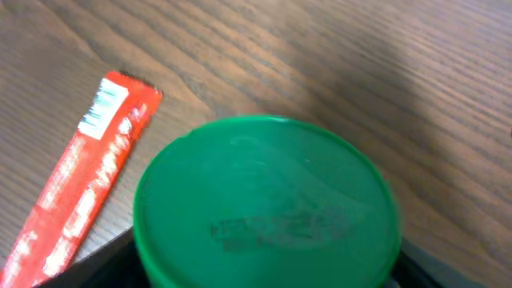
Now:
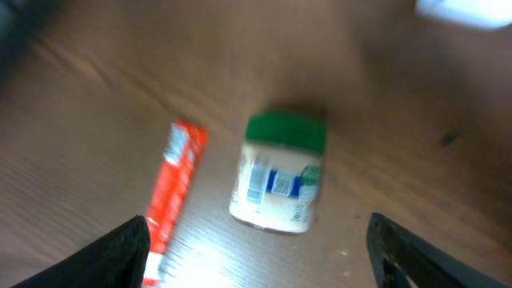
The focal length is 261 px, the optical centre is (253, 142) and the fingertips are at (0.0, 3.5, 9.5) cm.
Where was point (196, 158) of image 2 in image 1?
[135, 131]
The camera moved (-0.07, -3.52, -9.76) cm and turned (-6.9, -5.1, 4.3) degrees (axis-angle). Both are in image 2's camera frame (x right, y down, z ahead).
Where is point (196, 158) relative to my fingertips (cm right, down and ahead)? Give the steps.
Same point in image 1: (135, 131)
Lens distortion: small
With the camera's turn undone = (135, 131) rotated by (6.9, 5.1, -4.3) degrees = (159, 108)
Shift in y = 108 − 158 = -50 px
Pixels from centre = 108 − 142 = -34 px
Depth = (focal length × move down − pixels from centre × move ahead) ÷ shift = (261 × (-3.52) − (-34) × (-9.76)) ÷ (-50) = (-918.72 − 331.84) ÷ (-50) = -1250.56 ÷ (-50) = 25.0 cm
Right of the camera = (x − centre x) × depth ÷ focal length = (196 − 253) × 25.0 ÷ 261 = -5.5 cm
Down from the camera = (y − centre y) × depth ÷ focal length = (158 − 142) × 25.0 ÷ 261 = 1.5 cm
Offset = (right, down, depth) − fingertips = (-5.5, 1.5, 25.0) − (0.0, 3.5, 9.5) = (-5.5, -2.0, 15.5) cm
Between the fingers? no
